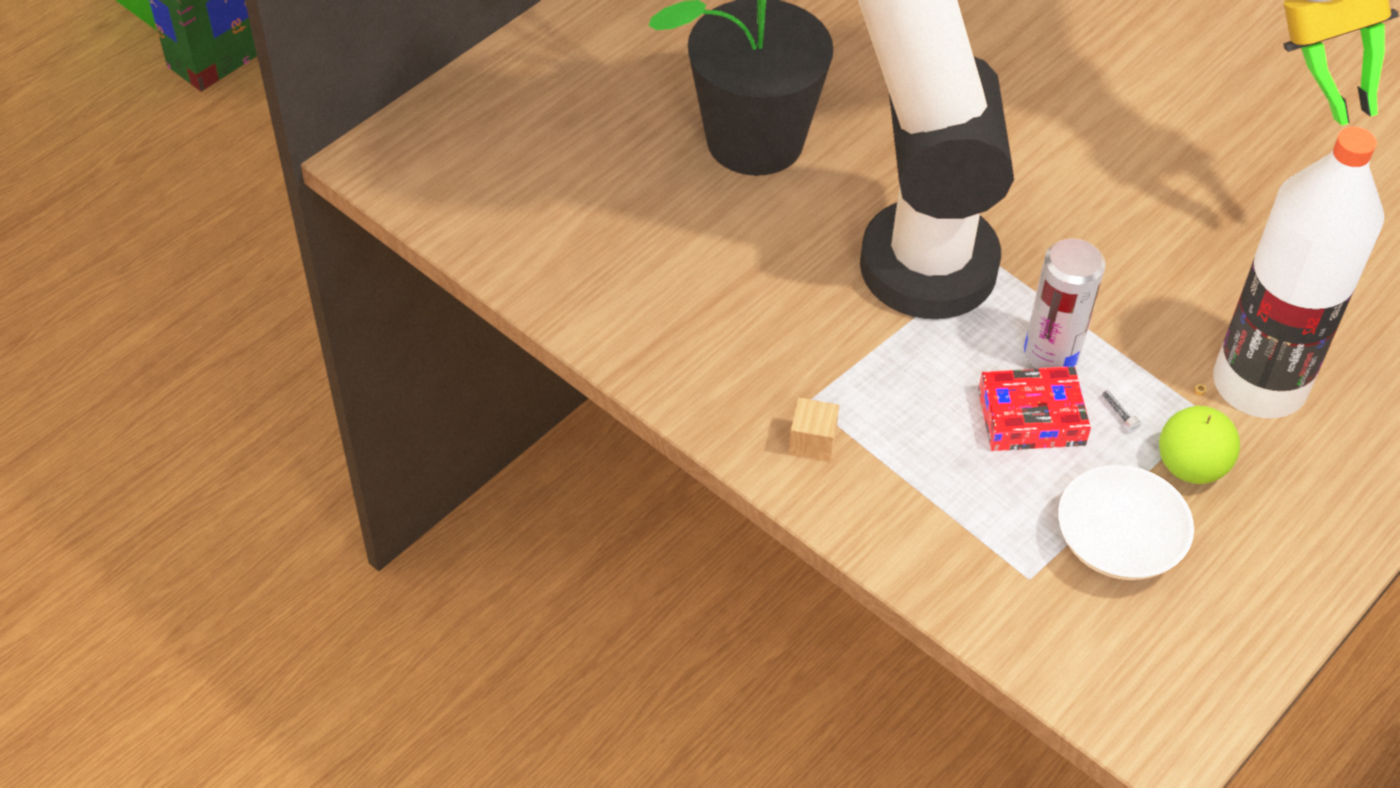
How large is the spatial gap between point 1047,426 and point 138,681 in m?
1.278

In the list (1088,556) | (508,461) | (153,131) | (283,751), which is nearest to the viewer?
(1088,556)

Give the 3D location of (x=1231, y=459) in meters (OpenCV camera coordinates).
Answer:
(0.462, 0.057, 1.675)

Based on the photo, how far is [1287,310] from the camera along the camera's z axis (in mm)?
1646

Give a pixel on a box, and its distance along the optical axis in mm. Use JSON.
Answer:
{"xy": [1033, 408], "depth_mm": 1725}

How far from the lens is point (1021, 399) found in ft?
5.680

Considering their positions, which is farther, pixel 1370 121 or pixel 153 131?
pixel 153 131

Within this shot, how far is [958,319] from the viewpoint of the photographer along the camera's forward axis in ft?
5.985

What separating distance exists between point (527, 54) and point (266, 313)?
90.4cm

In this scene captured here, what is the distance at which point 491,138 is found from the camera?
77.25 inches

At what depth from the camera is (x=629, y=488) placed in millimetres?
2610

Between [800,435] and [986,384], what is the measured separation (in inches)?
7.14

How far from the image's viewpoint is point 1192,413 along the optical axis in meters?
1.683

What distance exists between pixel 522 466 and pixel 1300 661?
127.2cm

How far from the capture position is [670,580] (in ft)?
8.273

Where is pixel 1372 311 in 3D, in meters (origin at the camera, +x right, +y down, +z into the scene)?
(0.642, -0.079, 1.840)

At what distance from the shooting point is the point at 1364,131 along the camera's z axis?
5.073 ft

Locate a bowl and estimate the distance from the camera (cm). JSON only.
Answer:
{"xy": [1125, 522], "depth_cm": 168.0}

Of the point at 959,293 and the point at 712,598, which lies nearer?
the point at 959,293
